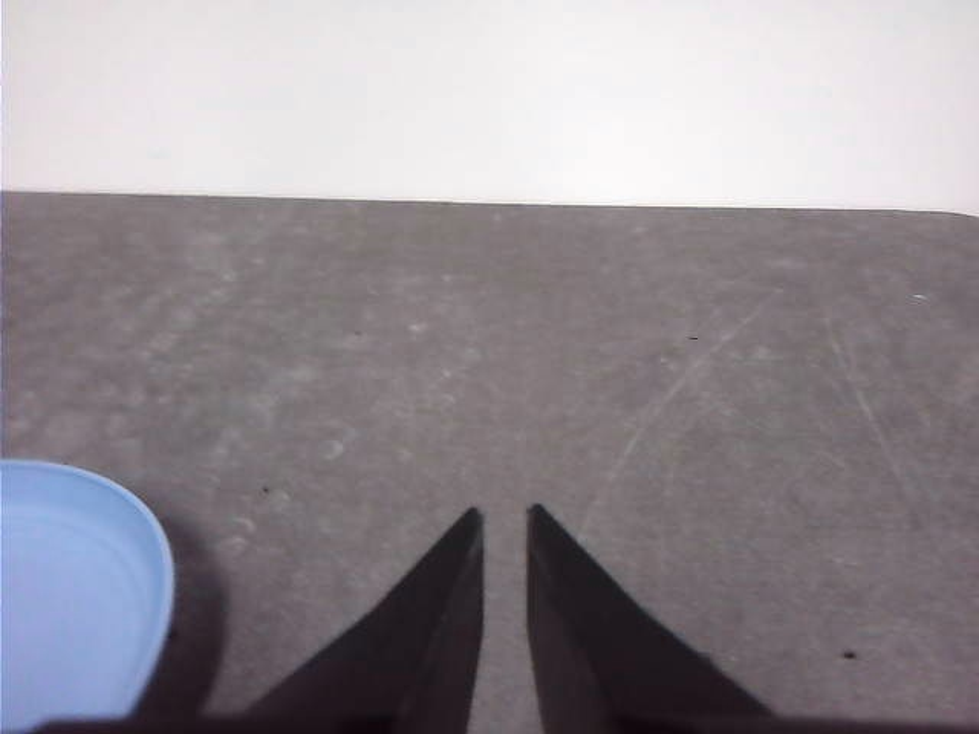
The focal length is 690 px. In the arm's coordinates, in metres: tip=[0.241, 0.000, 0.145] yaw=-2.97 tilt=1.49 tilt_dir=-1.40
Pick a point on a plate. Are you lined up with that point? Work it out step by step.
Plate: pixel (69, 587)
Where the gripper would land if lowered vertically: below the picture
Gap right in the picture ≈ -0.172 m
Gap up in the picture ≈ 0.106 m
Picture right, in the arm's axes = (cos(yaw), sin(yaw)) = (cos(-2.97), sin(-2.97)) = (-0.985, -0.171)
Picture up, in the arm's axes = (-sin(yaw), cos(yaw)) = (0.171, -0.985)
Move = gap right × picture right + gap up × picture up = -0.172 × (-0.985, -0.171) + 0.106 × (0.171, -0.985) = (0.188, -0.075) m
New position = tip + move = (0.241, 0.000) + (0.188, -0.075) = (0.429, -0.075) m
Distance to move = √(0.188² + (-0.075)²) = 0.202 m
Lined up (within 0.02 m)? 0.202 ≥ 0.02, so no
